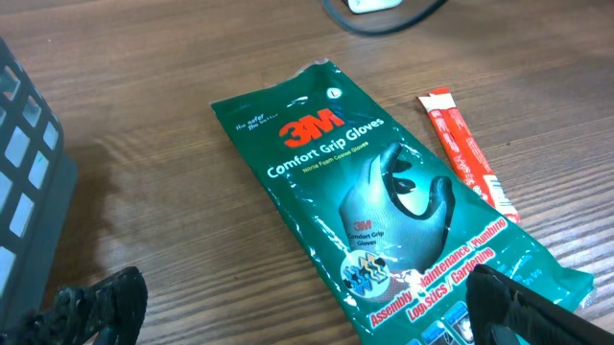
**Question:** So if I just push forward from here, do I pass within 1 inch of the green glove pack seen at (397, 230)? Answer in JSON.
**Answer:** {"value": false}

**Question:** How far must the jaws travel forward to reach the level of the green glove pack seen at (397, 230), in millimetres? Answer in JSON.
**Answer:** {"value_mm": 106}

